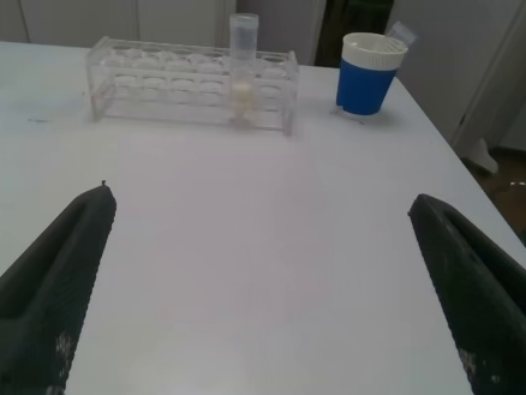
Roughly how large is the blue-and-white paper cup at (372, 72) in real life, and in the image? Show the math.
Physical size ≈ 10.1 cm
Endpoints: (367, 114), (377, 33)
Size in pixels = √((377 - 367)² + (114 - 33)²) = 82 px
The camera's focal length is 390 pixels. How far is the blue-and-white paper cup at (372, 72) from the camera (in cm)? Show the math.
Depth = focal length × physical size / size in pixels = 390 × 10.1 / 82 = 48.0 cm
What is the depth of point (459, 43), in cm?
137.6
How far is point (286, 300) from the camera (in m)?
0.284
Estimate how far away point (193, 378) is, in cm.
23.5
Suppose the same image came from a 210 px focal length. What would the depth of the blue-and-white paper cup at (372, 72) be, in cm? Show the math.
Depth = focal length × physical size / size in pixels = 210 × 10.1 / 82 = 25.9 cm
